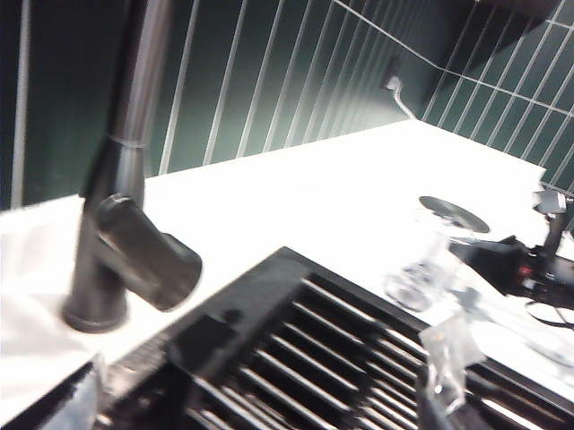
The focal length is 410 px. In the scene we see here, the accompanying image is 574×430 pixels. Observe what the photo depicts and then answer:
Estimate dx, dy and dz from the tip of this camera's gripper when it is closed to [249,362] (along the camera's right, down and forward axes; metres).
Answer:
(-0.035, 0.108, 0.310)

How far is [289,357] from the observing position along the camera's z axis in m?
0.433

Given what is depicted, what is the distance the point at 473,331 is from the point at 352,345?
149mm

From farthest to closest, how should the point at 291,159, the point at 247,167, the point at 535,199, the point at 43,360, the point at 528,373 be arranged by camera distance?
the point at 291,159 > the point at 247,167 > the point at 535,199 > the point at 528,373 > the point at 43,360

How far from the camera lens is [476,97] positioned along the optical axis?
5.837 ft

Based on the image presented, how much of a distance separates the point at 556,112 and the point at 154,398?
6.196ft

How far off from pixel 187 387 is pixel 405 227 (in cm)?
52.0

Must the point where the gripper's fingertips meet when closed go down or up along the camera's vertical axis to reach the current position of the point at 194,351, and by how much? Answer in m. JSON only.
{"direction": "down", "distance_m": 0.063}

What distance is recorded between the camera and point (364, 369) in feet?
1.452

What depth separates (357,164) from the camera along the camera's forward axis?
39.59 inches

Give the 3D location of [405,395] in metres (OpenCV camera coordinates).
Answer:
(0.117, 0.189, 0.431)

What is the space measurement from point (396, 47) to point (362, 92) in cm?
19.8

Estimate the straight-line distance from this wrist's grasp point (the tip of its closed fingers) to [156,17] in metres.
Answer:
0.213

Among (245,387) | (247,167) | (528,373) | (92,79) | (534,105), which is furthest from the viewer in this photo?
(534,105)

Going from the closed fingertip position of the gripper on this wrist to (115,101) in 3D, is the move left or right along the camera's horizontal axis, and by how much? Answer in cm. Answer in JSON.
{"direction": "left", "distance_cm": 9.8}

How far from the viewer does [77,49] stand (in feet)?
0.943

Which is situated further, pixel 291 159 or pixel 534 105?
pixel 534 105

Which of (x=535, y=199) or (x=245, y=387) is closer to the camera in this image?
(x=245, y=387)

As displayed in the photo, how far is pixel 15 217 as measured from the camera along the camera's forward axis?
29.6 centimetres

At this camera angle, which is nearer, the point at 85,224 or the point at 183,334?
the point at 85,224

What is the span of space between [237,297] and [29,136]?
20.8 cm

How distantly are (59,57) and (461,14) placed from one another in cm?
179.3

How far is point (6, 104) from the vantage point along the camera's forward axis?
0.260m

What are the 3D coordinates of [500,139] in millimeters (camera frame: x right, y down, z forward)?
(897, -334, 1781)

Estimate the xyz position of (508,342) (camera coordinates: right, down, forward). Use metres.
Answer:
(0.250, 0.148, 0.479)

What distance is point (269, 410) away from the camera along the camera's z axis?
0.370m

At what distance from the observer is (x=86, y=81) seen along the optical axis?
0.999ft
